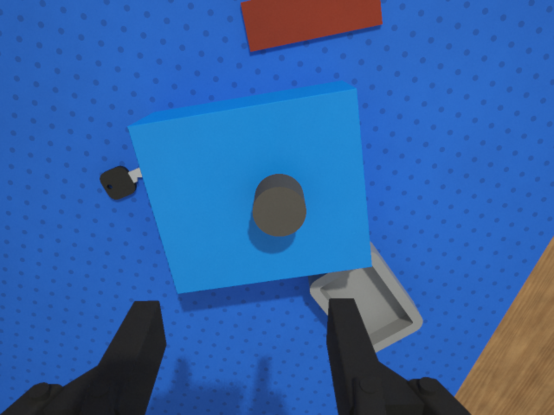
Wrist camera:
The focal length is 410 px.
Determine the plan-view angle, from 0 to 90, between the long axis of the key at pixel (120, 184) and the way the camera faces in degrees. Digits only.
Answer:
67
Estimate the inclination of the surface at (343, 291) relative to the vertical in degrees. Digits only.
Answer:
90
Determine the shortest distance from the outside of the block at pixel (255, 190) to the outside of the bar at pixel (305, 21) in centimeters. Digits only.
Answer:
3
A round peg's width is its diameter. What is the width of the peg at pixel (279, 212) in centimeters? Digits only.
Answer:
3
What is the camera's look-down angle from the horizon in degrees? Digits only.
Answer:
68
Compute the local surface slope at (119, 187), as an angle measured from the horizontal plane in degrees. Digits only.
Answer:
0
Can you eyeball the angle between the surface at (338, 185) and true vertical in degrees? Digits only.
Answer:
90
